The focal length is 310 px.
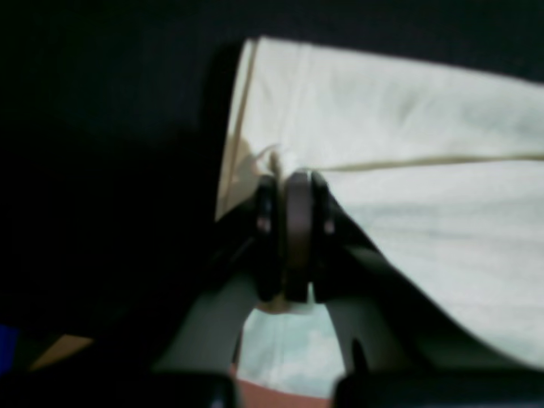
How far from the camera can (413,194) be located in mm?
132

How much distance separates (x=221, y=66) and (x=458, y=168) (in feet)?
0.364

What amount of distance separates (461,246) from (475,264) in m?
0.012

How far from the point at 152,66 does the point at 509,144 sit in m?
0.158

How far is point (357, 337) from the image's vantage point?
0.242 ft

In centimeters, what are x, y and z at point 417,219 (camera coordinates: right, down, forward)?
(6.5, 0.7, 13.4)

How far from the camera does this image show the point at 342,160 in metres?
0.131

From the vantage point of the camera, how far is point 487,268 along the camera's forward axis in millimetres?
139

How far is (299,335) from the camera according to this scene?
0.152 meters

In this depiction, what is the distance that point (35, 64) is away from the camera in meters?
0.142

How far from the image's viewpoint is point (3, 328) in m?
0.184

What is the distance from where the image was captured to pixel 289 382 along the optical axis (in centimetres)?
15.7

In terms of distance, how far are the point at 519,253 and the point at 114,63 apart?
0.202 meters

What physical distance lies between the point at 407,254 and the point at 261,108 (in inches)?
3.61

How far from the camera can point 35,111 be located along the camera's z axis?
14.8 centimetres

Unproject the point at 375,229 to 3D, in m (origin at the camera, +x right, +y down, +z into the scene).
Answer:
(0.046, 0.012, 0.135)

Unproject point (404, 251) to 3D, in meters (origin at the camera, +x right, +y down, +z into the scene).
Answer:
(0.061, 0.022, 0.138)

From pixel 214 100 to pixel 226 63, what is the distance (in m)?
0.016
